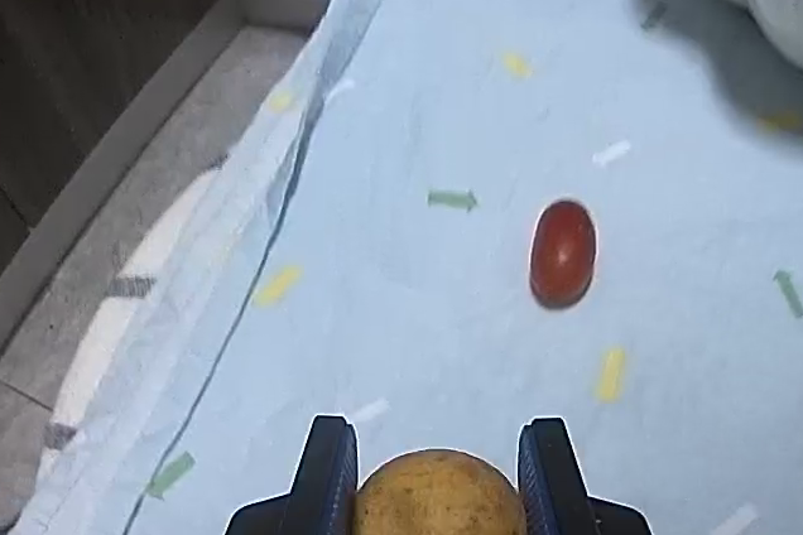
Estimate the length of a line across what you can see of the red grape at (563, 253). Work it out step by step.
Physical size ~ 3.1 cm
Edges: (555, 310), (571, 200)
Size in the image = sqrt((571 - 555)**2 + (310 - 200)**2) = 111 px
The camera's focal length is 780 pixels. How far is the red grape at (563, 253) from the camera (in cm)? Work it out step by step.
Depth = focal length * physical size / size in the image = 780 * 3.1 / 111 = 21.8 cm
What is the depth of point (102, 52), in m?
0.825
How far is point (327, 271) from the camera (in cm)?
22.0
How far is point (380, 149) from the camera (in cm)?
24.5
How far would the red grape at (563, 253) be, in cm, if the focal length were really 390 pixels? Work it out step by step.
Depth = focal length * physical size / size in the image = 390 * 3.1 / 111 = 10.9 cm
